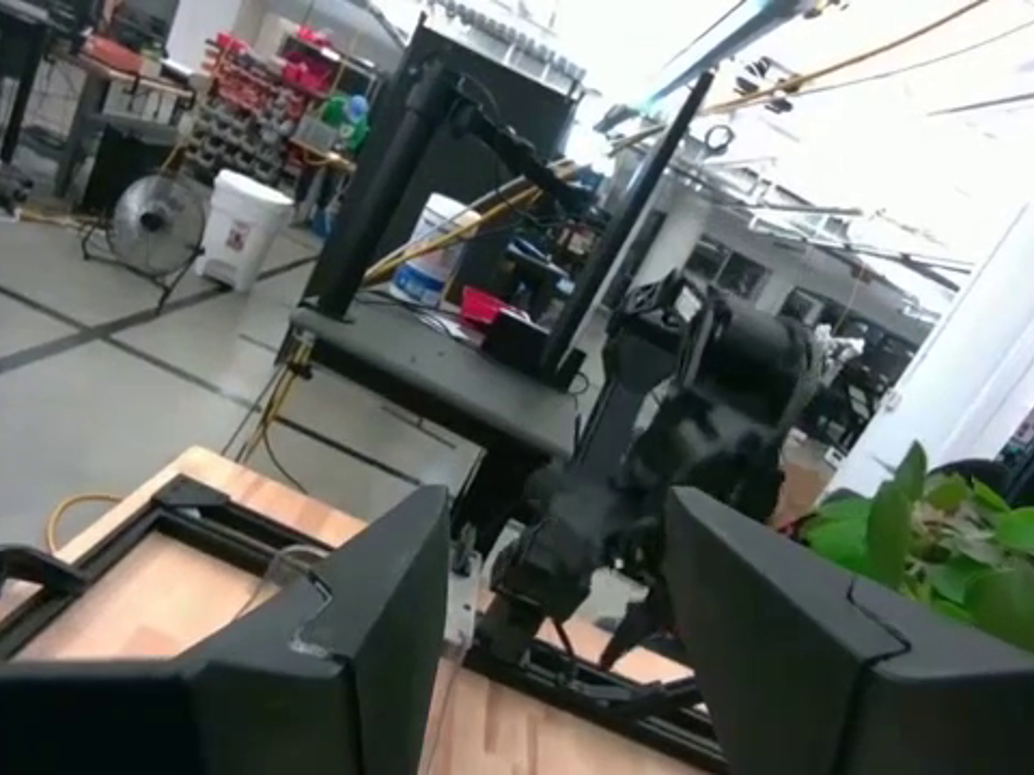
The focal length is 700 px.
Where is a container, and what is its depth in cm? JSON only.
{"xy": [253, 207], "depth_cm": 363.1}
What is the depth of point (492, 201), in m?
1.254
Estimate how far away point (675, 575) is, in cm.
9.9
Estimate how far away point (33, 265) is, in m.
3.117
